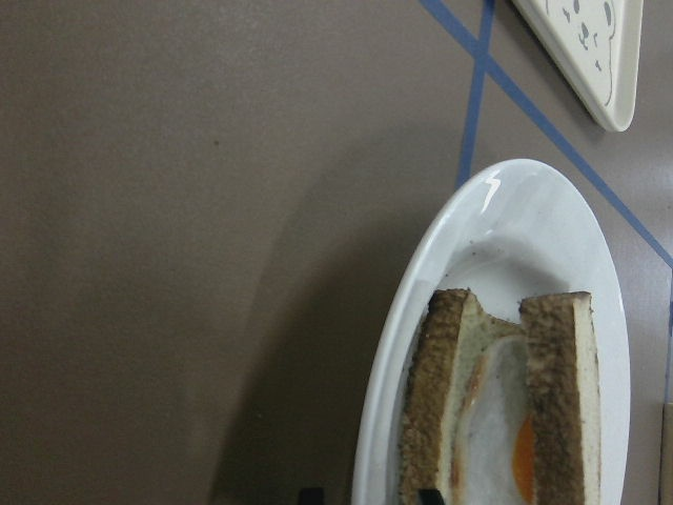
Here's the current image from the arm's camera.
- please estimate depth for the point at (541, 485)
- 162 millimeters.
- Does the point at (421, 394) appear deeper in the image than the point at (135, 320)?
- Yes.
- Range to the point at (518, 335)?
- 193 millimeters.
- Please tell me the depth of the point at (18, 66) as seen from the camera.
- 108 millimeters.
